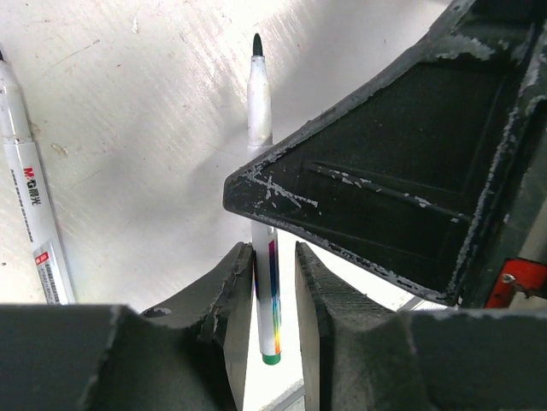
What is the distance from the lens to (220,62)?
0.470 ft

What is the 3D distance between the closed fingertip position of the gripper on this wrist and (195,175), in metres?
0.050

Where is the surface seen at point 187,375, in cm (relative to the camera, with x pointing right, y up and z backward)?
(-1.4, -2.7, -5.3)

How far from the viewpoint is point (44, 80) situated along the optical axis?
0.129 metres

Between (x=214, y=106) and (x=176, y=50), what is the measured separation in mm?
27

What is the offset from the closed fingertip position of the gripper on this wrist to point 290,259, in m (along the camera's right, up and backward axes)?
(0.009, -0.010, -0.035)

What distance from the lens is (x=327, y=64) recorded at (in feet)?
0.511

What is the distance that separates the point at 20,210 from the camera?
14.1cm

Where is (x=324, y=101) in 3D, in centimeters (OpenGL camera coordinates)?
(2.4, 5.2, -16.1)

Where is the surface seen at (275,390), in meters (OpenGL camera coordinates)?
(0.001, -0.116, -0.213)

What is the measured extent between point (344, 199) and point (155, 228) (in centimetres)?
9.8

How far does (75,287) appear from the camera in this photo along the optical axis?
157 millimetres

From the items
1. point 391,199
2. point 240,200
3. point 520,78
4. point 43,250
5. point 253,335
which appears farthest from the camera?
point 253,335

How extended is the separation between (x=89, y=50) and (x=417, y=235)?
0.447 ft

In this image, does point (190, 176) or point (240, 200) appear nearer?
point (240, 200)

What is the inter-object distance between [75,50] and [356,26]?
120 millimetres

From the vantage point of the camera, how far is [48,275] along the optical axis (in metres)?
0.143

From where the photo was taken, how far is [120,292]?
164 mm

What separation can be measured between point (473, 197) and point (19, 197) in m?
0.160

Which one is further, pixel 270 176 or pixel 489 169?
pixel 270 176

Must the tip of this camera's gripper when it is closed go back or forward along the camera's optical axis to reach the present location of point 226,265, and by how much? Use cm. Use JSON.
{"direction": "back", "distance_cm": 3.9}

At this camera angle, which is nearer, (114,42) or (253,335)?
(114,42)

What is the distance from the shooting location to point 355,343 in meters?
0.044

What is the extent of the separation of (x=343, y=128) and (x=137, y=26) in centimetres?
9.5

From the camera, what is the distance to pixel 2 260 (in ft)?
0.476

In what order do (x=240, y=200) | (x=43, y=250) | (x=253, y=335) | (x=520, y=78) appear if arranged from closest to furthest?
(x=520, y=78) < (x=240, y=200) < (x=43, y=250) < (x=253, y=335)

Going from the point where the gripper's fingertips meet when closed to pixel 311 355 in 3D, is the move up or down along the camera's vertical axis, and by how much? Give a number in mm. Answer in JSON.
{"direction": "down", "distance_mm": 17}
